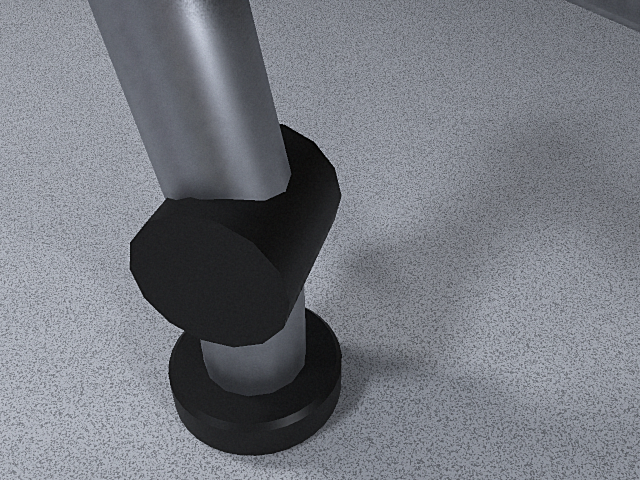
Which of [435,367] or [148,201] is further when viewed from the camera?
[148,201]

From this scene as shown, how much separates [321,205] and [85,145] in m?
0.482

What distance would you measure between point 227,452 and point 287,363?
7.5 centimetres

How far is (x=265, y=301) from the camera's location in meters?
0.341

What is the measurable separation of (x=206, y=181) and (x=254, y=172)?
1.00 inches

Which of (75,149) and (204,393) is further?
(75,149)

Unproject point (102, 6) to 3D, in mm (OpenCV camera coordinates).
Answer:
(-97, -104, 279)

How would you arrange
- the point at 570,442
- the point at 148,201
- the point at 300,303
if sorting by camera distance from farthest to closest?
the point at 148,201
the point at 570,442
the point at 300,303

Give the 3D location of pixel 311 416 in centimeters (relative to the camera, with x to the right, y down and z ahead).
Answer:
(-0.6, 12.0, 42.6)

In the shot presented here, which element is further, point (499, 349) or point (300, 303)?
point (499, 349)

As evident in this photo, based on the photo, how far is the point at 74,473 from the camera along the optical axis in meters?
0.423

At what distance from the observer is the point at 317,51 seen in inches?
38.55

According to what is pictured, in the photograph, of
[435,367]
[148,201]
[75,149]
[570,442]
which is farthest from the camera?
[75,149]

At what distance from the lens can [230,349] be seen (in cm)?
40.3

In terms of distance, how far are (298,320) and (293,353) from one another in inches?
1.03

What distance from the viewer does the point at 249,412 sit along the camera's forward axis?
0.419 meters

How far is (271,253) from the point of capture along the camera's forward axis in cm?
32.4

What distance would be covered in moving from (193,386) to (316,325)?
10.3 centimetres

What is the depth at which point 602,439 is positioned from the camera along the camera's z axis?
44.3 cm

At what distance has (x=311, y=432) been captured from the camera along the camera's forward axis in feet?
1.436

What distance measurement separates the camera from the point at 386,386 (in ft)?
1.571

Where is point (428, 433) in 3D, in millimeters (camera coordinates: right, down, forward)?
(77, 138, 447)

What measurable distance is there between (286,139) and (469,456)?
249mm
